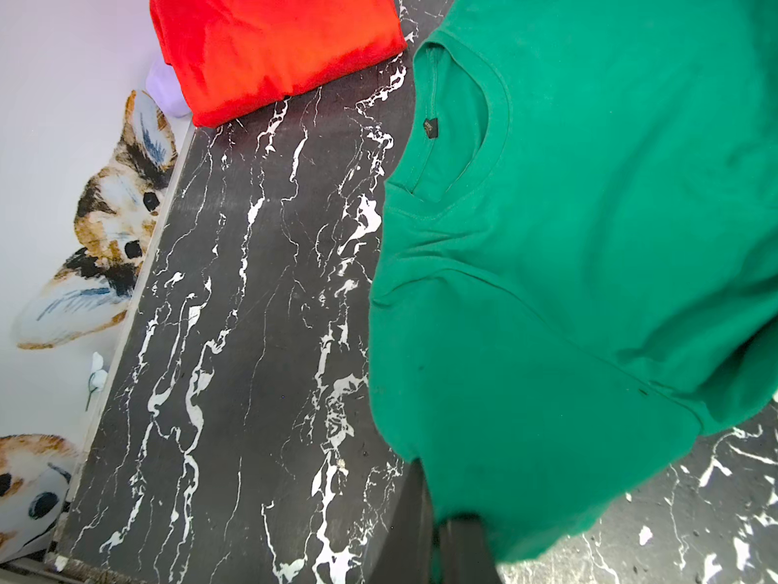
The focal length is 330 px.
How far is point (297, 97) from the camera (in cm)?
36.5
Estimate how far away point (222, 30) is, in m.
0.335
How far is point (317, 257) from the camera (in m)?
0.302
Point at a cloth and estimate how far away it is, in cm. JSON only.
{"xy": [249, 52], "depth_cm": 33.1}
